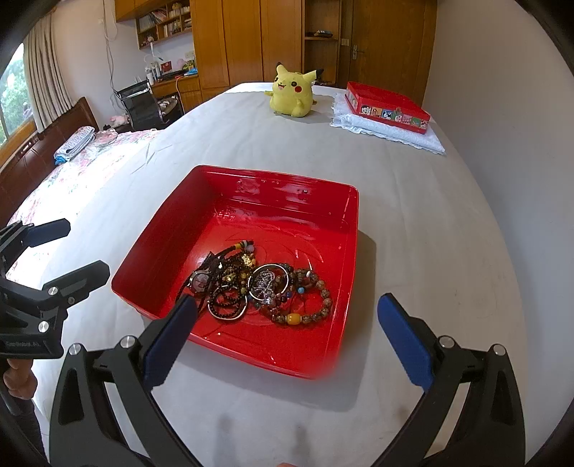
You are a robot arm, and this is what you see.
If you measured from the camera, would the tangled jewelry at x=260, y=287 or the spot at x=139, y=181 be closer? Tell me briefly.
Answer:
Closer: the tangled jewelry at x=260, y=287
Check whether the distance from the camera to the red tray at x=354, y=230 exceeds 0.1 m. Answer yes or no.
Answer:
Yes
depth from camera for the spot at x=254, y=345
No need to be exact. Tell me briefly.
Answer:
About 0.22 m.
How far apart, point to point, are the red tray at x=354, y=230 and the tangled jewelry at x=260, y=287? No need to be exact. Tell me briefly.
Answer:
Around 0.13 m.
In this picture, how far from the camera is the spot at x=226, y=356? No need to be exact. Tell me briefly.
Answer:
Estimated at 0.21 m.
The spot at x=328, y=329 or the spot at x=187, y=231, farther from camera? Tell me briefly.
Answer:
I'd go with the spot at x=187, y=231.
